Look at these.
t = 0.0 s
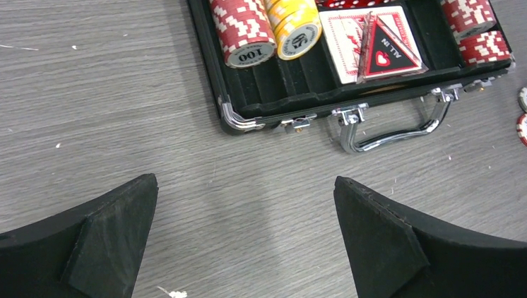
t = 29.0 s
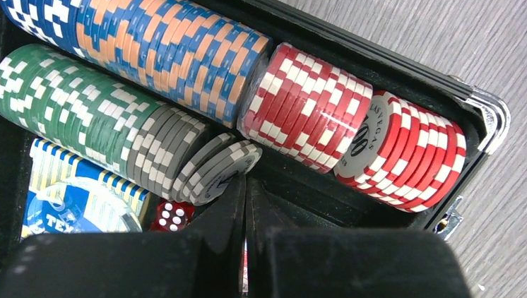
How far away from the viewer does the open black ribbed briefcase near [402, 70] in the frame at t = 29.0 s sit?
~4.2 inches
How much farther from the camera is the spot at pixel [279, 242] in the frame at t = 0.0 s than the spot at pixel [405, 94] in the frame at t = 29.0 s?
4.3 inches
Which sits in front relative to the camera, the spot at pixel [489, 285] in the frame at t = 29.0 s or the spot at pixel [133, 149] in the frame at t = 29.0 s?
The spot at pixel [133, 149] in the frame at t = 29.0 s
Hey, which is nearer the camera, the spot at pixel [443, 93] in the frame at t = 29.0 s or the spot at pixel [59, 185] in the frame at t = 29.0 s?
The spot at pixel [443, 93] in the frame at t = 29.0 s
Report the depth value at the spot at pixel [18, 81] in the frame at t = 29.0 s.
~4.8 inches
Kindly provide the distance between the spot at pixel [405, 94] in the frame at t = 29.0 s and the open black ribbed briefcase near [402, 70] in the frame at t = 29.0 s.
~0.6 inches
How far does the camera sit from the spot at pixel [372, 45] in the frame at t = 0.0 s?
~10.0 inches
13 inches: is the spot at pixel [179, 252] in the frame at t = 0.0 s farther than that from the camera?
No
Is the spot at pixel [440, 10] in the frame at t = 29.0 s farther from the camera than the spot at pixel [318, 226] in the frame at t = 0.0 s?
No
